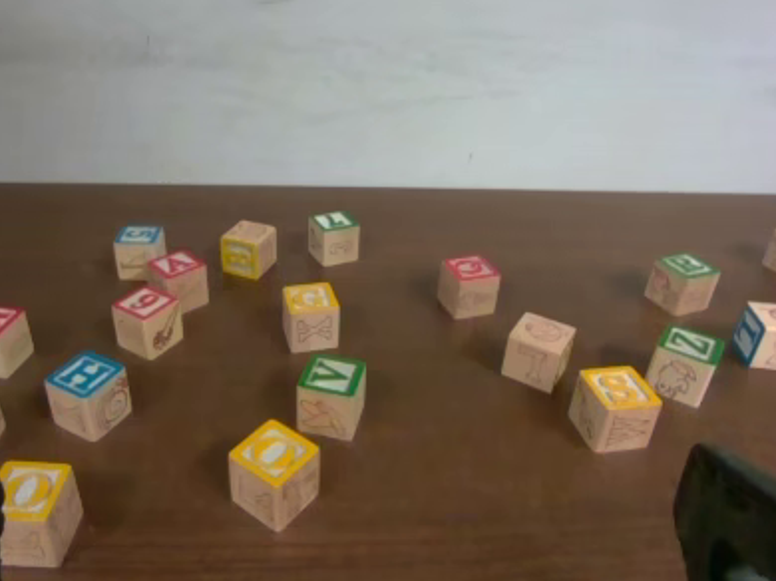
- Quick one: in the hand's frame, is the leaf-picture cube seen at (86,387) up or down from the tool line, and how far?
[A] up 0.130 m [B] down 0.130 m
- B
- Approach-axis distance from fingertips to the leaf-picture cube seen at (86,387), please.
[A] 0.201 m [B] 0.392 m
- A
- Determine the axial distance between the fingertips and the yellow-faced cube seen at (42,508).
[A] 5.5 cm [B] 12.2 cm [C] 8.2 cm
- B
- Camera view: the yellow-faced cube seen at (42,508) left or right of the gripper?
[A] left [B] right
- A
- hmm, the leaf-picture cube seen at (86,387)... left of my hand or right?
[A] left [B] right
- A
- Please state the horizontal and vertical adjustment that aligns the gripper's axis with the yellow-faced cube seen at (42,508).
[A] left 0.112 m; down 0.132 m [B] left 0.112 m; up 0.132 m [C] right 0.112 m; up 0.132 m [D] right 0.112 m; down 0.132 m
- A
